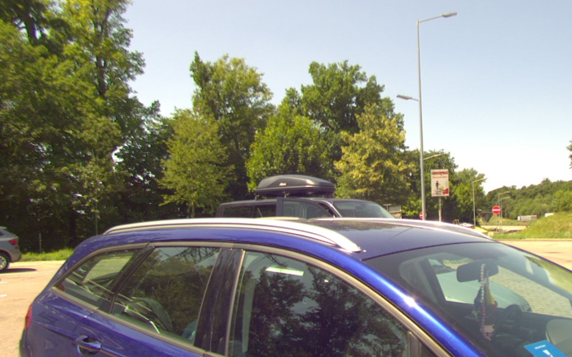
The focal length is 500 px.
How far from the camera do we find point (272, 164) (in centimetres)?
3604

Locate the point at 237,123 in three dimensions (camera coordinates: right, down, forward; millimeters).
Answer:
(-4668, -5326, 52089)

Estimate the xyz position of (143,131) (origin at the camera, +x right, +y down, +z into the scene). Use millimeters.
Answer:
(-11378, -3604, 42787)

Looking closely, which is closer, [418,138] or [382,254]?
[382,254]

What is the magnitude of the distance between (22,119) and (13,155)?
2.12m

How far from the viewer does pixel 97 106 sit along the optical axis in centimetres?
3383

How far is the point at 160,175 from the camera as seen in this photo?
128 ft

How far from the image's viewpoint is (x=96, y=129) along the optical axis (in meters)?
27.1

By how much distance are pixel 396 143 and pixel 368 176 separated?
220 cm

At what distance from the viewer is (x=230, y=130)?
151 ft

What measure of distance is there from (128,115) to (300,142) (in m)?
13.2

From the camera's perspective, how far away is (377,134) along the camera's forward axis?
24003 mm

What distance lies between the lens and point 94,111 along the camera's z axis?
3336cm

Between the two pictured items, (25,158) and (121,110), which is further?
(121,110)

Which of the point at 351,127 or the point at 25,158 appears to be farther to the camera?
the point at 351,127

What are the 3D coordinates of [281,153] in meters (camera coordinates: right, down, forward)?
(-0.20, -1.67, 35.44)

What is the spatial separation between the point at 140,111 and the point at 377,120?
26872 mm

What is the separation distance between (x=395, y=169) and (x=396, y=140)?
5.91 feet

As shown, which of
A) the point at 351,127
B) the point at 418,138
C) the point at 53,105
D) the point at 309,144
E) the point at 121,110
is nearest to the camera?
the point at 418,138

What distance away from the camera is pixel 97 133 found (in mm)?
30563

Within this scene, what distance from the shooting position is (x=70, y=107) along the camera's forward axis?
33536 millimetres

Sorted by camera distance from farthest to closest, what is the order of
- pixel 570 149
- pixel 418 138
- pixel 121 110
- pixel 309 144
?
pixel 570 149, pixel 121 110, pixel 309 144, pixel 418 138

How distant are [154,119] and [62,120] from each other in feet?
46.6
